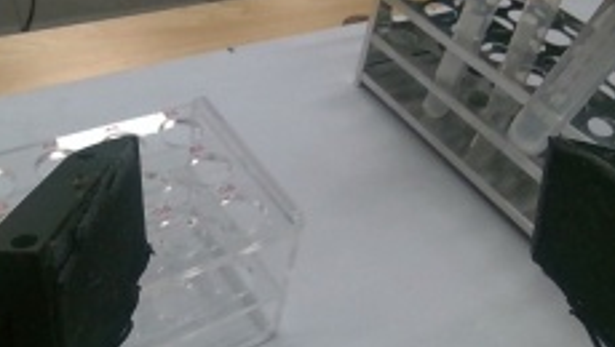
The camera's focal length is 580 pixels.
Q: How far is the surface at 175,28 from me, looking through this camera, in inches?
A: approximately 18.1 in
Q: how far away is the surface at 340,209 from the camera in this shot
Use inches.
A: approximately 12.3 in
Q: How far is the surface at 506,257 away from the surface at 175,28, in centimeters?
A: approximately 30.6 cm
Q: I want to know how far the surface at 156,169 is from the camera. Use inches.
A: approximately 8.4 in
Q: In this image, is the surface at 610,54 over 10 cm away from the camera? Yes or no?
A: yes
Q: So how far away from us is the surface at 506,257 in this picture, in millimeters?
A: approximately 306 mm
